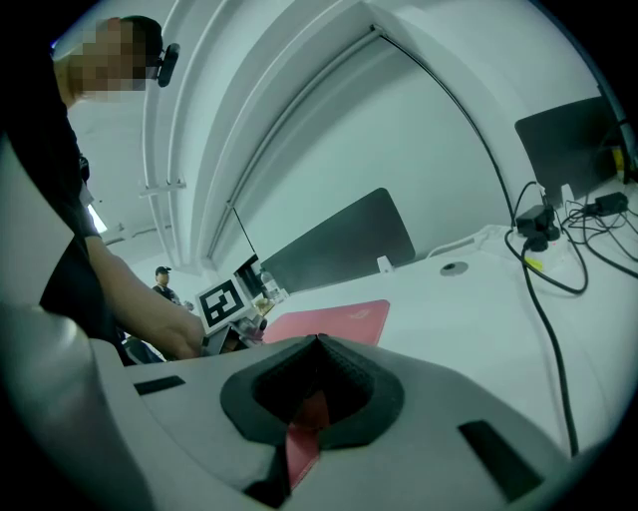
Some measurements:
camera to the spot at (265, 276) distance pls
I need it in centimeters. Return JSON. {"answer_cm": 81.7}
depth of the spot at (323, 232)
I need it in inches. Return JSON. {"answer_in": 22.0}
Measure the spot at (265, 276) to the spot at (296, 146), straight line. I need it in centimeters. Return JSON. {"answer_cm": 80.1}
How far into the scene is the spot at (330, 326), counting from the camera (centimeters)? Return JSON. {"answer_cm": 34.5}
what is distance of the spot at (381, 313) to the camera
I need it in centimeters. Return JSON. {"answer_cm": 29.0}
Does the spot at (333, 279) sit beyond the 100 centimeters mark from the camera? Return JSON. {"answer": false}
